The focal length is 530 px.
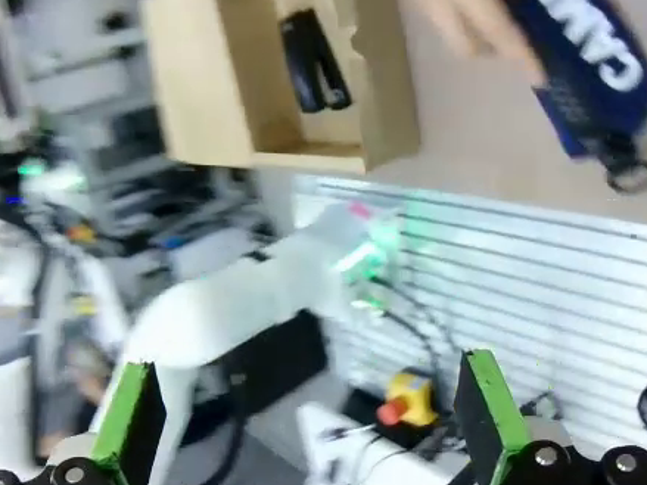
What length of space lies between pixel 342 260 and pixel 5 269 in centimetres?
53.0

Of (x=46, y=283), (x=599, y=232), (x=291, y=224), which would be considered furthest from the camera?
(x=291, y=224)

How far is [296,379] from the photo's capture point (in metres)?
2.459

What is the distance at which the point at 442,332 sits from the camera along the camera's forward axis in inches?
33.05

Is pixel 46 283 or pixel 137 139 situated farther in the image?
pixel 137 139

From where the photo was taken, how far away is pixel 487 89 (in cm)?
46.3

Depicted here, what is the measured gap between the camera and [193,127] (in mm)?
695

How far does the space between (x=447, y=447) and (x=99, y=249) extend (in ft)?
5.776

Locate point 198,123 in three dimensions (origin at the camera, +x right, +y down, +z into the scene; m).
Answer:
(-0.164, -0.158, 0.683)

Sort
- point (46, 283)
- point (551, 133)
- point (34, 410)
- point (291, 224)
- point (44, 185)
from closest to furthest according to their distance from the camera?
point (551, 133) < point (34, 410) < point (46, 283) < point (44, 185) < point (291, 224)

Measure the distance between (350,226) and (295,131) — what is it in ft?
0.774

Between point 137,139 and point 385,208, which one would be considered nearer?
point 385,208

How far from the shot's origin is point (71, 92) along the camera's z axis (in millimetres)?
3002

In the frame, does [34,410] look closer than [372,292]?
Yes

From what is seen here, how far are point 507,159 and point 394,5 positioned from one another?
184mm

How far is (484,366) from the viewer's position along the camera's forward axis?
139mm

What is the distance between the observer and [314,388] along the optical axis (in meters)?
2.579

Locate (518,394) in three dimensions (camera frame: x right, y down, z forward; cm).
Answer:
(29.9, 22.9, 76.2)

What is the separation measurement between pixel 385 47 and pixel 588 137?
0.717 ft

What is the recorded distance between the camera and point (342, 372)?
1097 mm

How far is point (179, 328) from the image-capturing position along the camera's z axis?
2.160 feet

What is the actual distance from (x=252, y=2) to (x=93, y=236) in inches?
70.76

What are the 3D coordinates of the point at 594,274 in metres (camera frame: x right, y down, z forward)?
(0.330, 0.040, 0.597)
